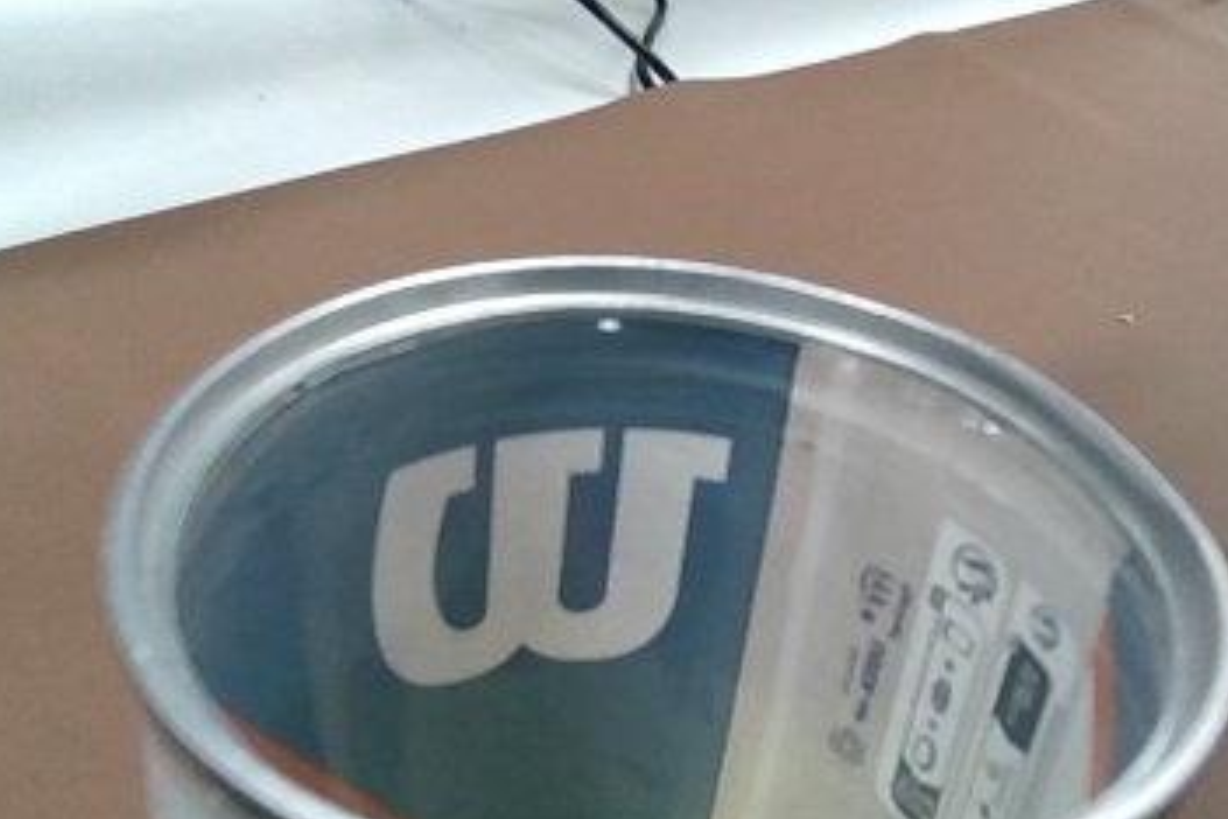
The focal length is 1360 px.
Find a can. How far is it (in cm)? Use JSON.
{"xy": [687, 684], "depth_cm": 15.7}
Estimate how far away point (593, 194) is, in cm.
54.9
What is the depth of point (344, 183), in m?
0.522
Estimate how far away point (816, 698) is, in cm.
15.3
